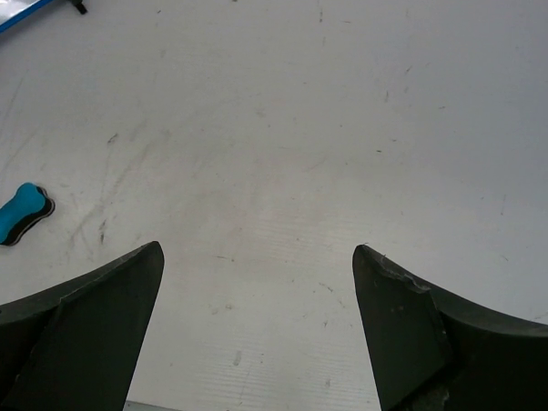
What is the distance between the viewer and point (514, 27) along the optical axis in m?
0.435

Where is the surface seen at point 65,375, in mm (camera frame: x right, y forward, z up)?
(-47, 79, -39)

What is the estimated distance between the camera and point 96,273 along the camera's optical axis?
0.106 metres

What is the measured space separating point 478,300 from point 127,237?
376mm

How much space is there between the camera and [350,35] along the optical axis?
0.440 metres

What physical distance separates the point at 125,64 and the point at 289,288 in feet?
1.112

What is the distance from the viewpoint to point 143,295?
127mm

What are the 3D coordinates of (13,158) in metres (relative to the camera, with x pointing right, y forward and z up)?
(-0.310, 0.417, 0.056)

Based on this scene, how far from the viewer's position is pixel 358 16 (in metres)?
0.446

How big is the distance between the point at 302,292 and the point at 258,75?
0.848 ft

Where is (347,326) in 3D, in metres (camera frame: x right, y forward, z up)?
(0.074, 0.360, -0.124)

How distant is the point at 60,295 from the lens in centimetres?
8.8

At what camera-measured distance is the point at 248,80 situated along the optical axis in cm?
43.0

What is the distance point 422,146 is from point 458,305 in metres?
0.350

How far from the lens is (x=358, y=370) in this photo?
34.9cm

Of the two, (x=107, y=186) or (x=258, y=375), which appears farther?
(x=107, y=186)

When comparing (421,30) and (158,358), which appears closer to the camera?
(158,358)

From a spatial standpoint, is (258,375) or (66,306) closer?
(66,306)

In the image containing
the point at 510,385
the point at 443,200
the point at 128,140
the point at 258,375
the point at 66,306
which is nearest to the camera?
the point at 510,385

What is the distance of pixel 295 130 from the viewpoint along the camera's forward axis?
1.355 ft

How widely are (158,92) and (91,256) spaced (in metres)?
0.208

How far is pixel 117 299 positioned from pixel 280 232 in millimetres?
285

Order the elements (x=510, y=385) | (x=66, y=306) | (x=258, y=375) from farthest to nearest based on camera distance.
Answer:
(x=258, y=375)
(x=66, y=306)
(x=510, y=385)
